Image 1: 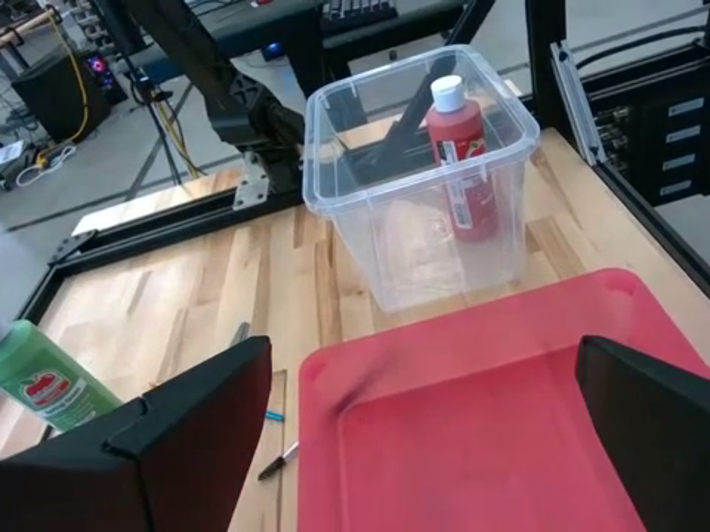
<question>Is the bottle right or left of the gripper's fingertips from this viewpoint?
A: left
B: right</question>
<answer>A</answer>
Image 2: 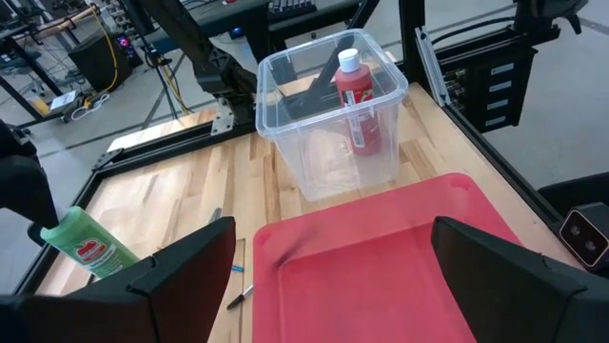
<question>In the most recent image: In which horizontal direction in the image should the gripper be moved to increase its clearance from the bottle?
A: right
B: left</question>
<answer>A</answer>
